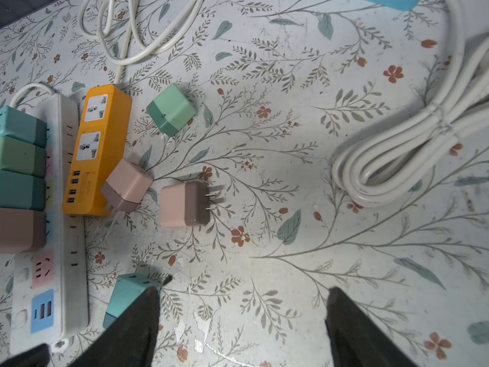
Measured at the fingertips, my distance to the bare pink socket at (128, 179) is 21.0 centimeters.
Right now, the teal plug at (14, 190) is 30.9 centimeters from the gripper tips.
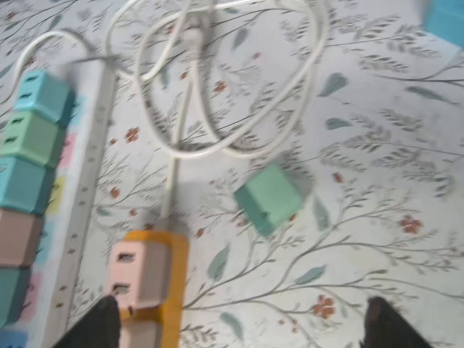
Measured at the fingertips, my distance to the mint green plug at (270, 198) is 16.4 centimeters.
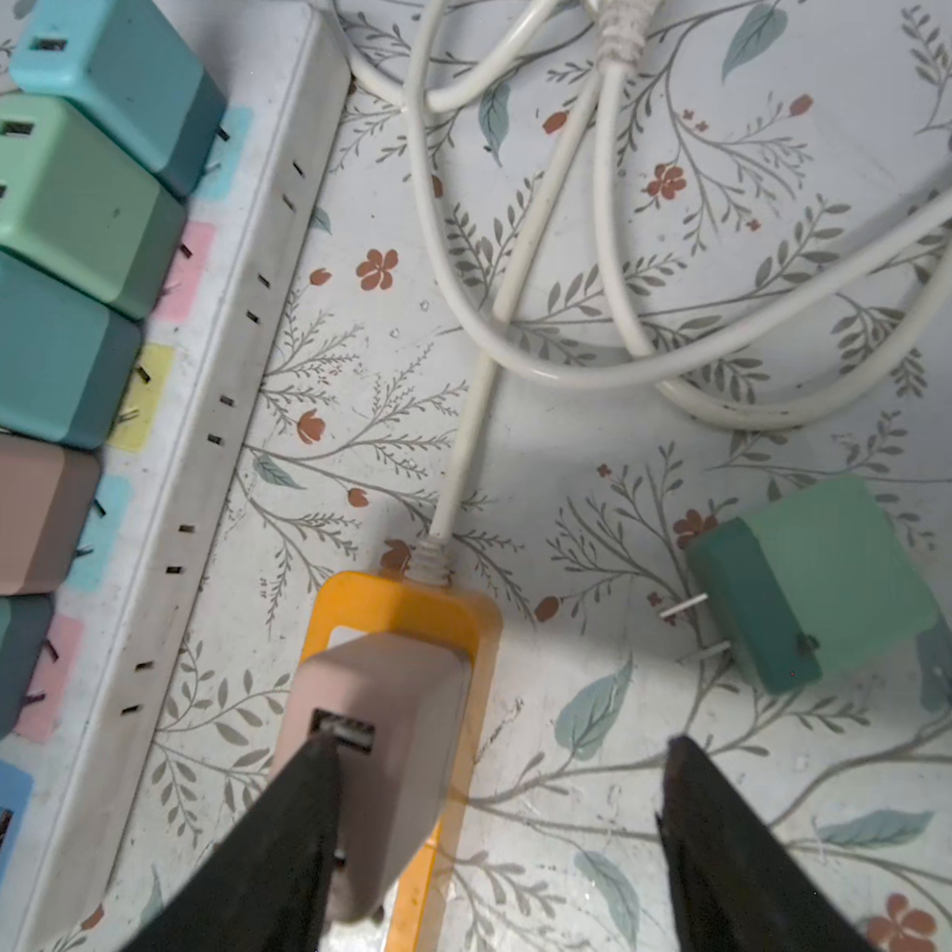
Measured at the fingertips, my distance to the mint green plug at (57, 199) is 17.6 centimeters.
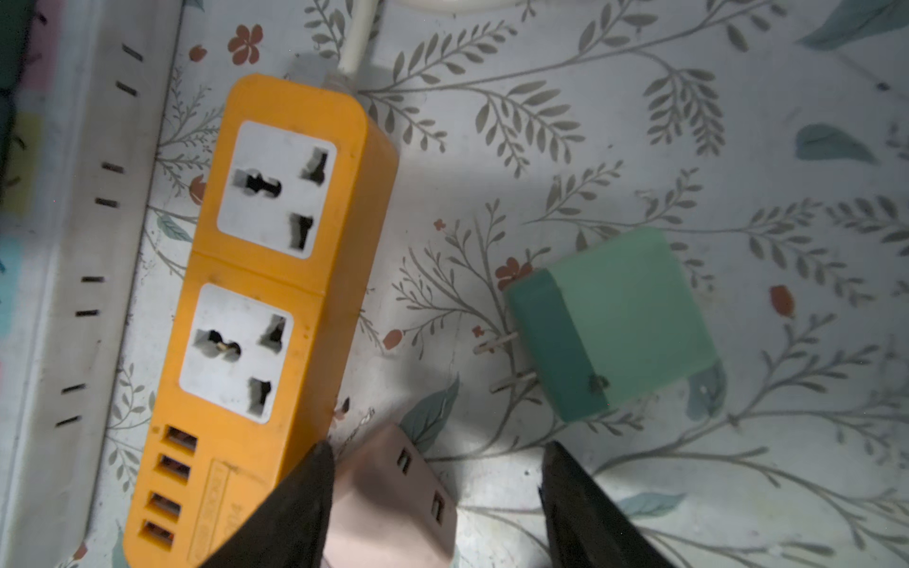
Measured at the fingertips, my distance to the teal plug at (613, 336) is 6.0 centimeters.
